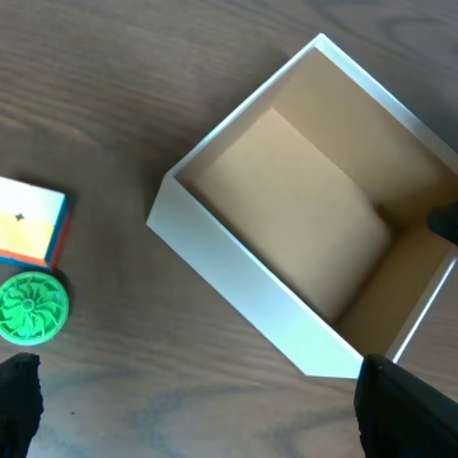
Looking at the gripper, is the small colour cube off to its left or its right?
Left.

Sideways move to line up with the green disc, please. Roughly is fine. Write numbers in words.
Left by eleven centimetres.

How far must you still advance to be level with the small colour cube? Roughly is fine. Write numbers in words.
Eighteen centimetres.

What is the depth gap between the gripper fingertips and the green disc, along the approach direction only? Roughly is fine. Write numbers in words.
Seventeen centimetres.

